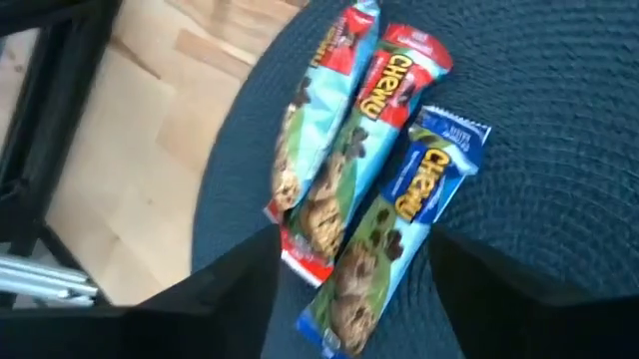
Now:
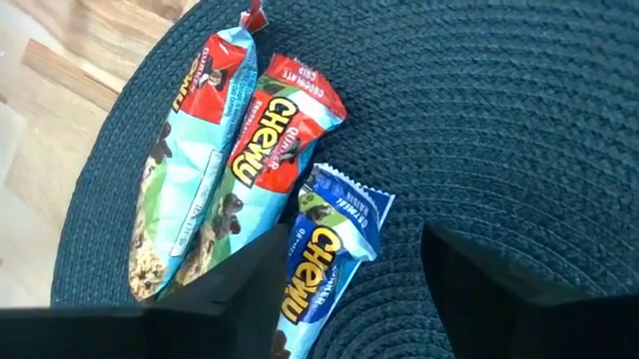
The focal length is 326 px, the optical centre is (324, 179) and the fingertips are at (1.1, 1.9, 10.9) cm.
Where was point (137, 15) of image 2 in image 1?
[269, 4]
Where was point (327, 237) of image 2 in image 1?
[438, 155]
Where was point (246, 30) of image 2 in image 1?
[375, 3]
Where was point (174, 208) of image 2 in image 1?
[311, 141]
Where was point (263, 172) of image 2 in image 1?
[385, 109]
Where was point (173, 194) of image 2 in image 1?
[310, 130]
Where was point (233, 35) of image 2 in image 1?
[366, 6]
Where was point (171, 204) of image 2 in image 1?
[309, 138]
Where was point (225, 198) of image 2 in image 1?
[354, 131]
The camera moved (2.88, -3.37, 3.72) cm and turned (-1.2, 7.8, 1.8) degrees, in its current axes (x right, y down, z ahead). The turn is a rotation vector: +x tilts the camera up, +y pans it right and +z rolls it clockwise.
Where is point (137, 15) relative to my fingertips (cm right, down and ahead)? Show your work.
In image 1: (269, 4)
Lens distortion: small
Corrected for the turn = (269, 4) rotated by (1.2, -7.8, -1.8) degrees = (215, -9)
Shift in x = 215 − 137 = 78 px
Pixels from centre = 215 − 324 = -109 px
Depth = (focal length × move right − pixels from centre × move ahead) / shift = (326 × 2.88 − (-109) × 3.72) / 78 = (938.88 − (-405.48)) / 78 = 1344.36 / 78 = 17.2 cm
Right of the camera ≈ -10.0 cm
Down from the camera ≈ -8.8 cm
Offset = (right, down, depth) − fingertips = (-10.0, -8.8, 17.2) − (1.1, 1.9, 10.9) = (-11.1, -10.7, 6.3) cm
Would closing now pinch that exact spot? no
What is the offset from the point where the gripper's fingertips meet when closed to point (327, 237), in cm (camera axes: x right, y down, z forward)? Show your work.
In image 1: (438, 155)
Lens distortion: small
Corrected for the turn = (438, 155) rotated by (1.2, -7.8, -1.8) degrees = (389, 146)
Shift in y = 146 − 237 = -91 px
Pixels from centre = 146 − 179 = -33 px
Depth = (focal length × move down − pixels from centre × move ahead) / shift = (326 × (-3.37) − (-33) × 3.72) / (-91) = (-1098.62 − (-122.76)) / (-91) = -975.86 / (-91) = 10.7 cm
Right of the camera = (x − centre x) × depth / focal length = (327 − 324) × 10.7 / 326 = 0.1 cm
Down from the camera = (y − centre y) × depth / focal length = (237 − 179) × 10.7 / 326 = 1.9 cm
Offset = (right, down, depth) − fingertips = (0.1, 1.9, 10.7) − (1.1, 1.9, 10.9) = (-1.0, 0.0, -0.2) cm
Would closing now pinch that exact spot? yes
